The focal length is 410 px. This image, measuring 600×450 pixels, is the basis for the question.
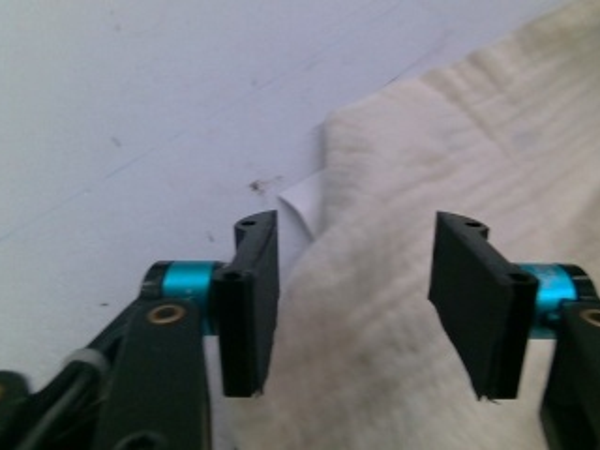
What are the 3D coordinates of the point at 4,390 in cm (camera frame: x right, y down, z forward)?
(-4.0, 2.2, 5.6)

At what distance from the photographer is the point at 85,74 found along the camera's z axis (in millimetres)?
177

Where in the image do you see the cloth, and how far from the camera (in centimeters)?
[520, 167], 17.9 centimeters

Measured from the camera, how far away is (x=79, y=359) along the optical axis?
64 millimetres

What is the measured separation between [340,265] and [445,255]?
2.10 inches

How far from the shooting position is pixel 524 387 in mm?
118

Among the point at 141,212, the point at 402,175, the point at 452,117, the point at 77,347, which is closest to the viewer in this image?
the point at 77,347

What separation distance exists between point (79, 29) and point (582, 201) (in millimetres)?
240

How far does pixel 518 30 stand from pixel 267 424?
23.8cm

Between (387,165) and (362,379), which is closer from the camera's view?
(362,379)

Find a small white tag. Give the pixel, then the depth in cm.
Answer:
(299,207), 15.4 cm

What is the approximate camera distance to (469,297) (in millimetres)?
82

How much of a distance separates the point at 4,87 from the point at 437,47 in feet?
0.670

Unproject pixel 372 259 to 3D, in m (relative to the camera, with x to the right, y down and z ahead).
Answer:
(0.026, 0.013, 0.146)

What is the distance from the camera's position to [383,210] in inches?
6.21

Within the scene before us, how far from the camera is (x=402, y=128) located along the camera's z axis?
0.182 metres

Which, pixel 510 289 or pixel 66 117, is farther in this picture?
pixel 66 117

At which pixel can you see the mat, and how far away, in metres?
(381, 237), 0.152 metres

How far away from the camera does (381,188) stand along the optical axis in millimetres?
163

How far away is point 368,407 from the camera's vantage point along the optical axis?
0.121m
